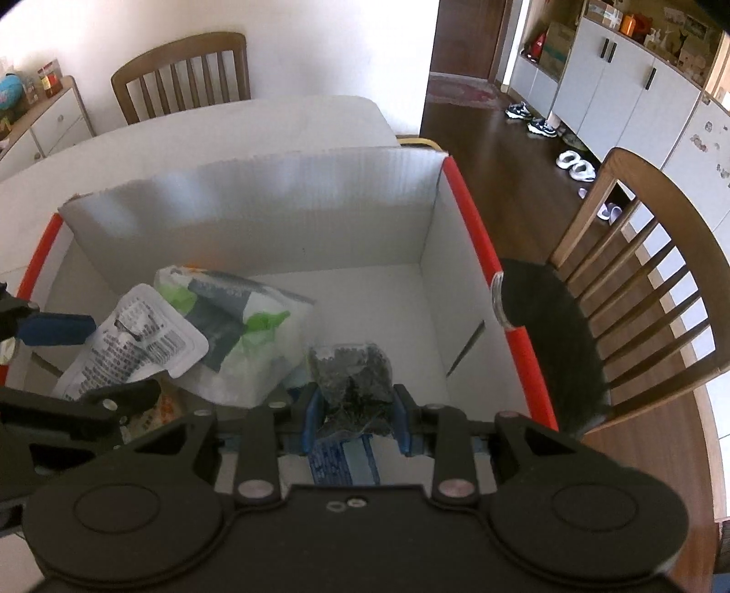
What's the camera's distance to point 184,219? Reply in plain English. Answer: The photo places point 184,219 at a depth of 207 millimeters.
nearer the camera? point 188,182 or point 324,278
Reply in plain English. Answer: Of point 188,182 and point 324,278, the lower depth value goes to point 188,182.
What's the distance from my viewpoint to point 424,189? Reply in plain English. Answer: The depth at point 424,189 is 214 millimeters.
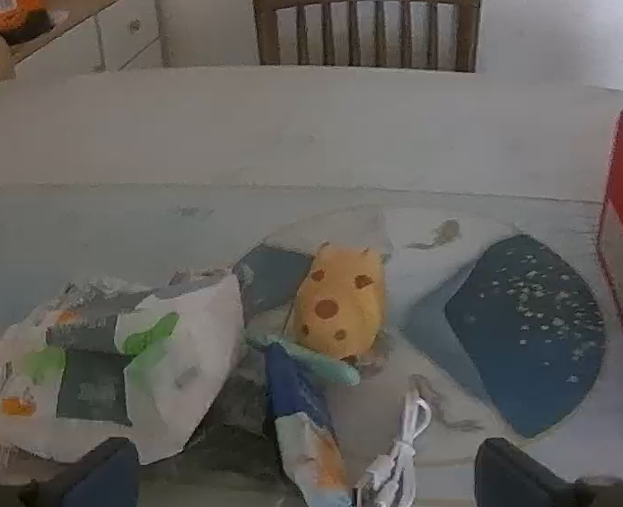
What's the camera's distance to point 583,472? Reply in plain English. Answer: The photo places point 583,472 at a depth of 299 millimeters.
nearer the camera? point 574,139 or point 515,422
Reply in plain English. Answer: Of point 574,139 and point 515,422, the lower depth value goes to point 515,422.
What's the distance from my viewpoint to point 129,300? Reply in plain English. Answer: The depth at point 129,300 is 303 millimeters.
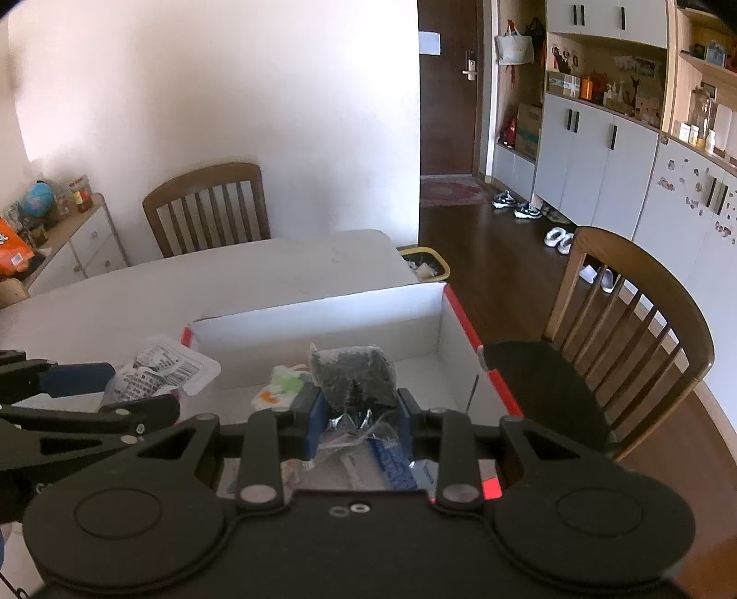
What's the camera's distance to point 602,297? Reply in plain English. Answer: The photo places point 602,297 at a depth of 1564 millimeters.
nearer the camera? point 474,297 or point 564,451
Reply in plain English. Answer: Of point 474,297 and point 564,451, the lower depth value goes to point 564,451.
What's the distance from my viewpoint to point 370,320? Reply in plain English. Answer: The depth at point 370,320 is 369 millimeters.
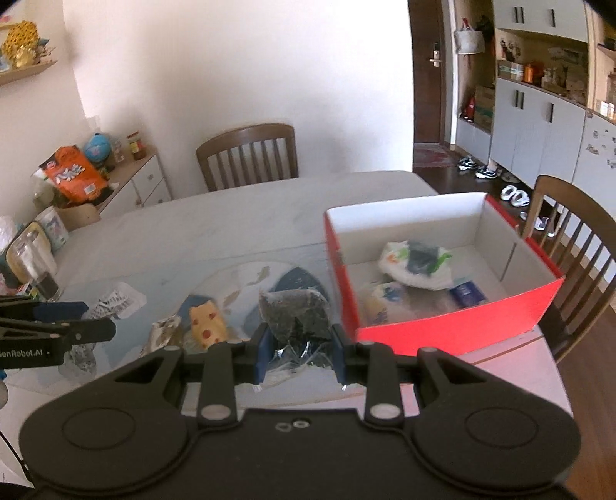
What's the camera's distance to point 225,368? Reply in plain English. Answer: The photo places point 225,368 at a depth of 76 millimeters.
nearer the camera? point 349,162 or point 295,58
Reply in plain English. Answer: Of point 349,162 and point 295,58, the lower depth value goes to point 295,58.
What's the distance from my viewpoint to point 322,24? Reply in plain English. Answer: The depth at point 322,24 is 920 millimeters.
